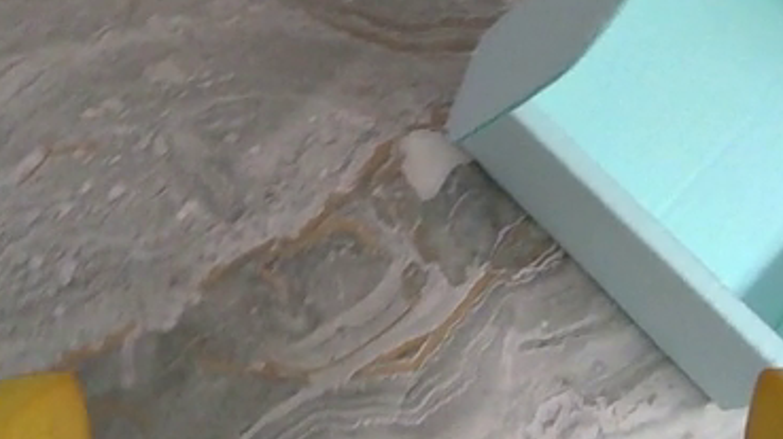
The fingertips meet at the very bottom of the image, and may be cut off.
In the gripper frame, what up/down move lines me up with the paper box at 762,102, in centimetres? down 3.4
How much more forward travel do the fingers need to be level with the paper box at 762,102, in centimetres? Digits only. 15.7
